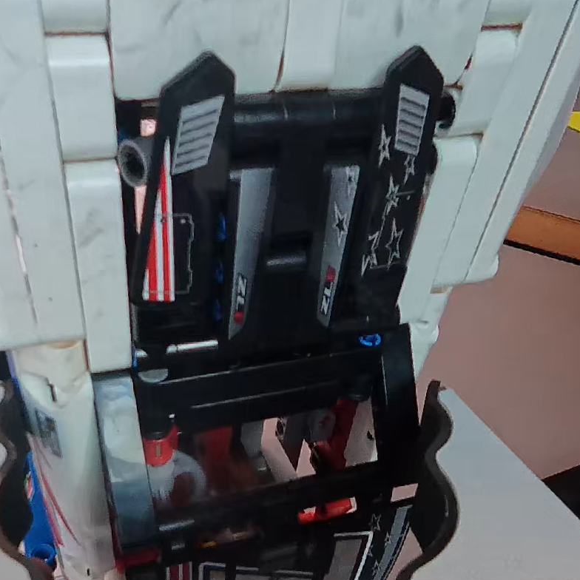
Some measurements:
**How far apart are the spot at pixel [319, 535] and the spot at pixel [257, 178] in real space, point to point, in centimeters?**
It's about 8.2 cm.

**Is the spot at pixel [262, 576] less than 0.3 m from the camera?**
yes

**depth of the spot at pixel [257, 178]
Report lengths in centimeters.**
It's 10.1 cm away.

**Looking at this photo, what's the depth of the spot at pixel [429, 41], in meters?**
Around 0.102 m.

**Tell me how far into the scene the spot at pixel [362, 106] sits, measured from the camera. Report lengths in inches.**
Approximately 4.0 in.

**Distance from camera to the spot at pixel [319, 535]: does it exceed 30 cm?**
no

